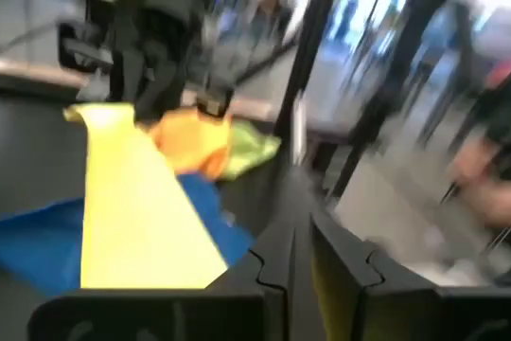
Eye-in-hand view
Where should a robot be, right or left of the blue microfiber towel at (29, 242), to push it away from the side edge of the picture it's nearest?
left

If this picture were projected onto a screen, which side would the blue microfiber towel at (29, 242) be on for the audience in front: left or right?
left

